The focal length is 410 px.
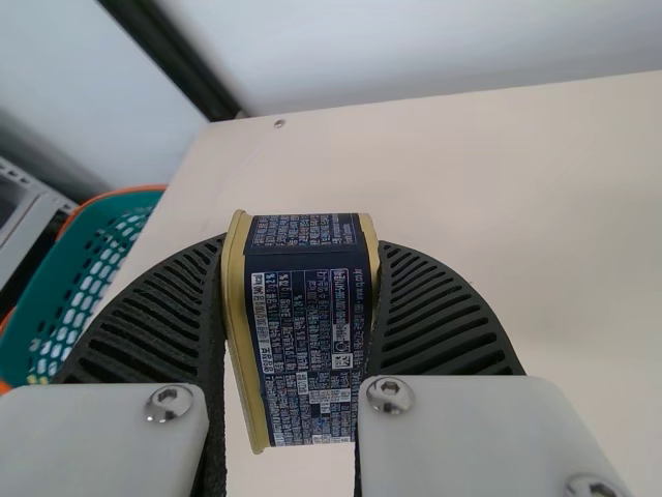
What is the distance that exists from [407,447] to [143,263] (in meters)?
0.559

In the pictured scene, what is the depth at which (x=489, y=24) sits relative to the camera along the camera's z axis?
400 millimetres

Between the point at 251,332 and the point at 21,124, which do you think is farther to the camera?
the point at 21,124

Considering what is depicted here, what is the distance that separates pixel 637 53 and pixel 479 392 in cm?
45.0

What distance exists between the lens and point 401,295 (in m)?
0.099

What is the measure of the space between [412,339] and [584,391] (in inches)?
9.19

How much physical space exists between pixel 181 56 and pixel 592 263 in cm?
55.6

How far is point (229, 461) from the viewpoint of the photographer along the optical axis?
34.6 centimetres

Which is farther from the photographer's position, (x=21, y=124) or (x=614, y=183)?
(x=21, y=124)

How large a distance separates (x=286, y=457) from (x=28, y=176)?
44.84 inches

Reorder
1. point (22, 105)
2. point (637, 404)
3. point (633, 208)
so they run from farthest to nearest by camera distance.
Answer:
point (22, 105), point (633, 208), point (637, 404)

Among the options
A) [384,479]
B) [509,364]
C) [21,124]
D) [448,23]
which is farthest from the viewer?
[21,124]

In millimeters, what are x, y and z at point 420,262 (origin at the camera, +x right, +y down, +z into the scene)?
(24, 4, 110)

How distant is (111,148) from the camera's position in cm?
99.7

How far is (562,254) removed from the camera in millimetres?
304

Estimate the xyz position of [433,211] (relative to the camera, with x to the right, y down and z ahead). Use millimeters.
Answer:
(95, -34, 377)

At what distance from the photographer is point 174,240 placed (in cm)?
54.2

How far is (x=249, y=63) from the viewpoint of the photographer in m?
0.567

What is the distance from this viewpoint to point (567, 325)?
278mm

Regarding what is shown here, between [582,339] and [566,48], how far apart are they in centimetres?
29.0

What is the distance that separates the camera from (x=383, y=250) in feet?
0.387

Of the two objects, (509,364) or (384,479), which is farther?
(509,364)

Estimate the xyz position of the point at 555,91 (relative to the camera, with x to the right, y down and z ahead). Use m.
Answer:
(0.212, -0.147, 0.380)
